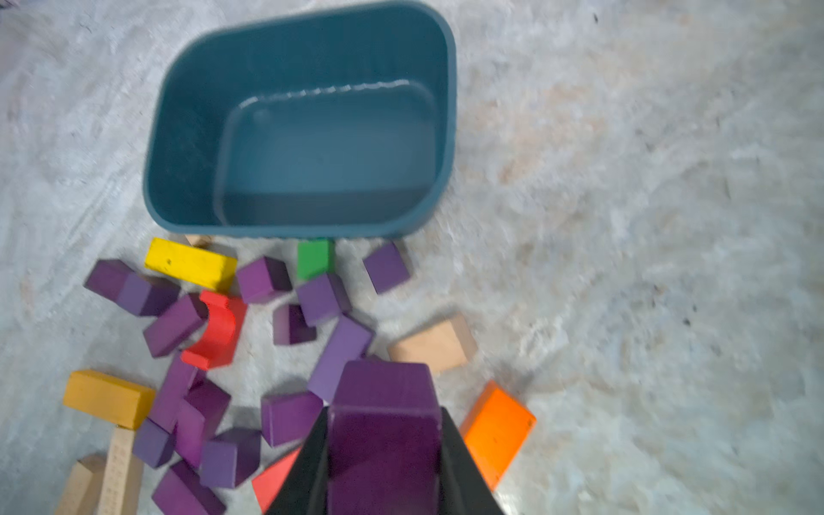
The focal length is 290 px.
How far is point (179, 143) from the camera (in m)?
0.24
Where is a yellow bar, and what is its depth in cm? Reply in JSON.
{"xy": [201, 267], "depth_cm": 25.9}
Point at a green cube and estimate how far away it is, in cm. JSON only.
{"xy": [316, 252], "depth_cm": 23.6}
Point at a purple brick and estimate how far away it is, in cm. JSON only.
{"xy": [350, 338], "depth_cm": 21.5}
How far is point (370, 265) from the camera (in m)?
0.23
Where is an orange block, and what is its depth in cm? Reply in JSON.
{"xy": [499, 422], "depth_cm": 18.5}
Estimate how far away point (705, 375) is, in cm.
19.1
